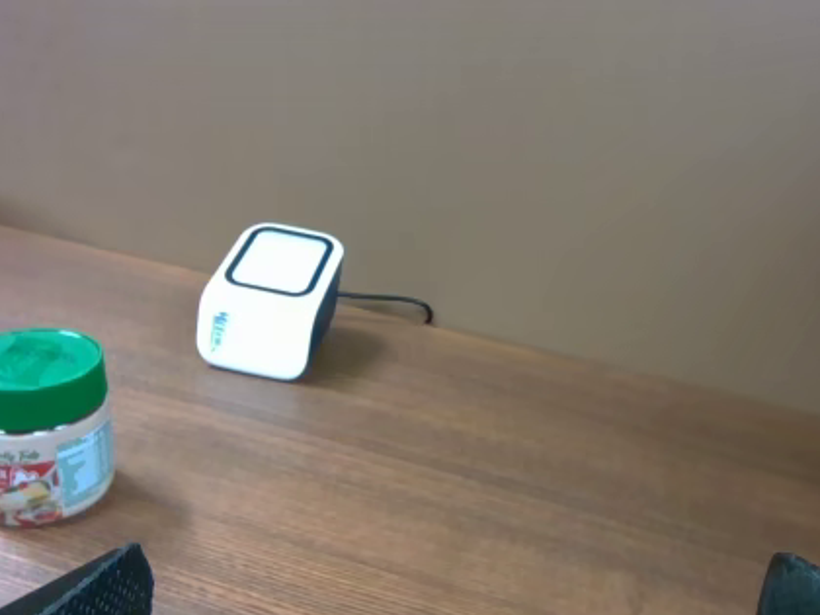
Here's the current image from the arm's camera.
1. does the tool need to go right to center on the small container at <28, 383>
No
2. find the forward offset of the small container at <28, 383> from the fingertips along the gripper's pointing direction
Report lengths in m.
0.188m
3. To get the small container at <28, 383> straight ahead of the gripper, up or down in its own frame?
Down
